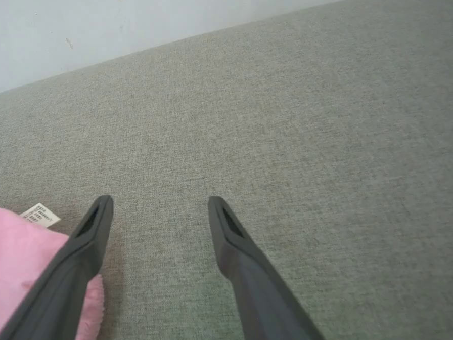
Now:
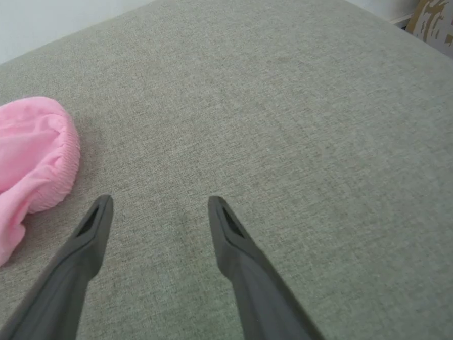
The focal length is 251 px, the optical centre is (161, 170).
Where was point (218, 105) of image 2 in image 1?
[419, 139]
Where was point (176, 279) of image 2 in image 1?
[388, 327]
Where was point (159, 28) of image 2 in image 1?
[324, 40]
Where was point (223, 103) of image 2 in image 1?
[425, 137]
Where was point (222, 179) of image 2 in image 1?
[437, 225]
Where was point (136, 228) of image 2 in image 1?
[335, 259]
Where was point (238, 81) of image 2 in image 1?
[439, 115]
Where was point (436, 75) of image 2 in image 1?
out of view
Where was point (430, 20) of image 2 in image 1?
out of view
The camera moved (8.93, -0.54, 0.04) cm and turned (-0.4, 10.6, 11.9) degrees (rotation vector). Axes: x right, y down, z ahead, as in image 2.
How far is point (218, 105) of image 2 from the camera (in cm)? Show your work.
Same point in image 1: (419, 139)
Lens distortion: too large to triangulate
Estimated depth ≈ 18.6 cm
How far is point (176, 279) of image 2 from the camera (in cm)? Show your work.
Same point in image 1: (388, 327)
Lens distortion: too large to triangulate
Estimated depth ≈ 13.1 cm
